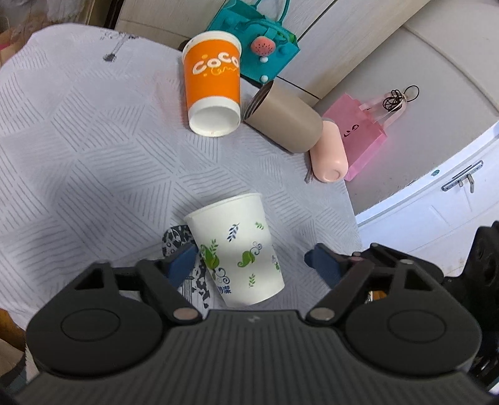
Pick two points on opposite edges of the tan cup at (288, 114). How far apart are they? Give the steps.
Physical size ≈ 7.4 cm
Edge pixels: (271, 140), (300, 98)
Size in the image = √((300 − 271)² + (140 − 98)²) = 51 px
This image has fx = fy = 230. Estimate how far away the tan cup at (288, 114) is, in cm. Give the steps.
Distance from the camera = focal length × physical size / size in the image = 230 × 7.4 / 51 = 33.4 cm
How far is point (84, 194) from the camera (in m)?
0.157
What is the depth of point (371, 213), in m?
0.872
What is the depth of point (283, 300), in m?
0.223
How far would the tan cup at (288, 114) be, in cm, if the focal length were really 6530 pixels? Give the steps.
Distance from the camera = focal length × physical size / size in the image = 6530 × 7.4 / 51 = 947.5 cm
